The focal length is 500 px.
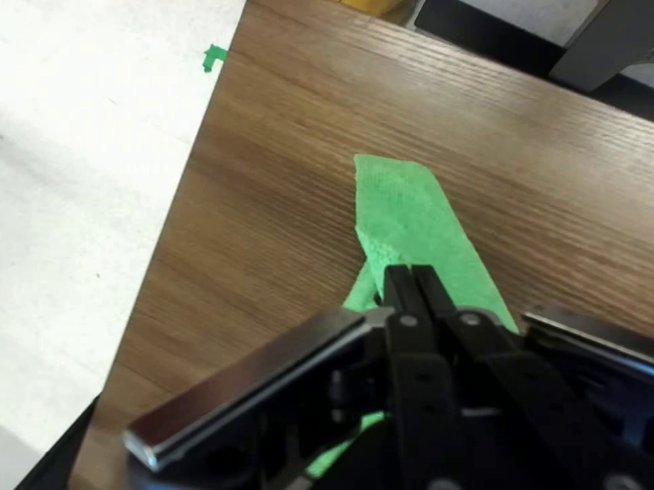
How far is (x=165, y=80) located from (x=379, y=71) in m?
0.91

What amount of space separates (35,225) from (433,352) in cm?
132.5

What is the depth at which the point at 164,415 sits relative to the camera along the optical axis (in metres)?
0.09

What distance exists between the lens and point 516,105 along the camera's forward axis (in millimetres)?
305

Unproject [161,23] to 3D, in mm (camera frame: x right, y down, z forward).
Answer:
(-359, -483, 1094)

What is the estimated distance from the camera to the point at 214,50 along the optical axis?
1072 mm

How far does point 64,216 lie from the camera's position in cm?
119.9

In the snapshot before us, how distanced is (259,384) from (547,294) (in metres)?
0.26

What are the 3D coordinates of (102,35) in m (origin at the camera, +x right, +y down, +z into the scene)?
(-0.503, -0.472, 1.129)

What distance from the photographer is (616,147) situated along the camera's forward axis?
0.29 m

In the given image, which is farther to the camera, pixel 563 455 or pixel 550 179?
pixel 550 179

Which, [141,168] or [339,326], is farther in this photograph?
[141,168]

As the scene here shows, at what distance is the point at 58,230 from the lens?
1205 mm

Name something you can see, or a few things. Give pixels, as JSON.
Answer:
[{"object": "towel", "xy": [420, 211]}]

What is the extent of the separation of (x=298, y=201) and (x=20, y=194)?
3.756ft

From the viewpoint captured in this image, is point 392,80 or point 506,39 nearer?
point 392,80

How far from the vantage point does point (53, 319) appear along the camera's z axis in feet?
4.05

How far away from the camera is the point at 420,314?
0.447 feet
